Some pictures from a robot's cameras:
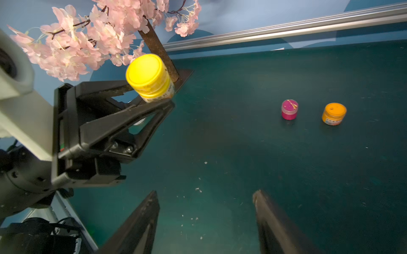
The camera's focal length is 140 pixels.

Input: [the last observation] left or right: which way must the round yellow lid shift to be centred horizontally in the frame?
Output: Left.
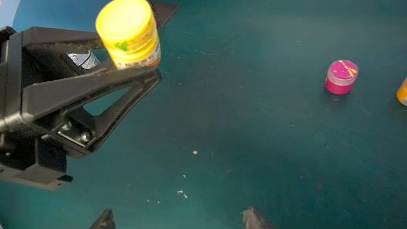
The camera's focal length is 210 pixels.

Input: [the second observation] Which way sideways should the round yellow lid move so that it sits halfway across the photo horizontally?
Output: Right.
